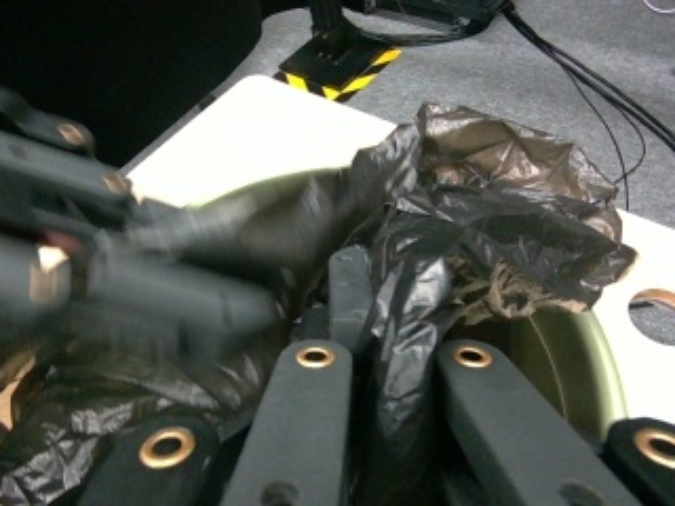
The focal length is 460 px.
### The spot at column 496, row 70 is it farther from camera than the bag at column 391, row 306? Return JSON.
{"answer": true}

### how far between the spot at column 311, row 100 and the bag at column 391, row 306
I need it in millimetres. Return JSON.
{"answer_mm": 553}

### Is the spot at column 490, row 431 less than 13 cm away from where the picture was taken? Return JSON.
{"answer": true}

